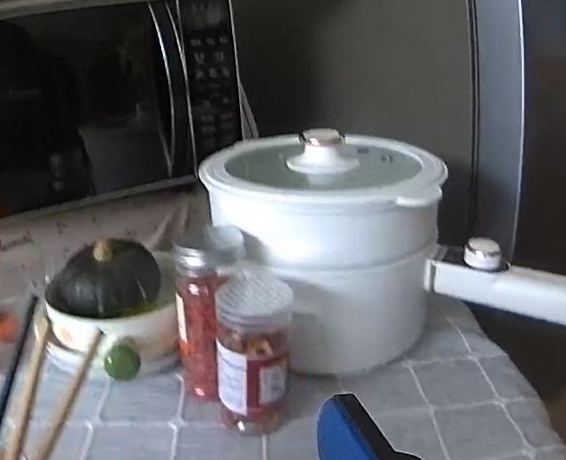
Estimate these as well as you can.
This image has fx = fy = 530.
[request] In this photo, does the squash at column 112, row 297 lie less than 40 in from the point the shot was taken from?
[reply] Yes.
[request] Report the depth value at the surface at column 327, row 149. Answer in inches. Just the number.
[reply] 18.9
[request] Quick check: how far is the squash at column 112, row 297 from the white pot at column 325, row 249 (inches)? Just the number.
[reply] 7.7
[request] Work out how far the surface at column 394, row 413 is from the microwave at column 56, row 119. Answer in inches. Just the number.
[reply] 18.5
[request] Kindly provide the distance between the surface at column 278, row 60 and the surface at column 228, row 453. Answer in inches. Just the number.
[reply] 26.5
